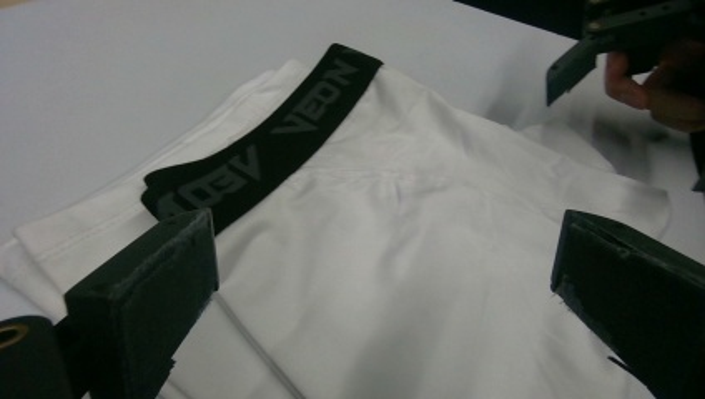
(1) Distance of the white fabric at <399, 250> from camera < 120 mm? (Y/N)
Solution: N
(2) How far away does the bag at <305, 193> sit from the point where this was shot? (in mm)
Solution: not in view
